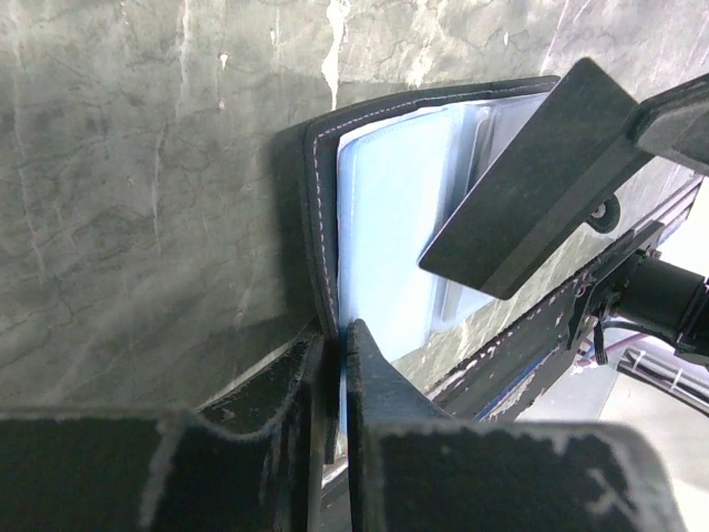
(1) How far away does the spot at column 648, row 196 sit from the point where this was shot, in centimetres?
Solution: Approximately 44.3 cm.
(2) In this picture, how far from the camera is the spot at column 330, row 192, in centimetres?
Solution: Around 12.4 cm.
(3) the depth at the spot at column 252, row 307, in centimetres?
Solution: The camera is 13.5 cm from the spot at column 252, row 307.
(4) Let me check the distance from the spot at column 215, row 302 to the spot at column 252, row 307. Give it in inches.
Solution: 0.5 in or so.
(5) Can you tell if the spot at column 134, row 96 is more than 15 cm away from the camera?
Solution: no
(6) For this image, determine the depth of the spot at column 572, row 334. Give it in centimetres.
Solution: Depth: 40.2 cm.
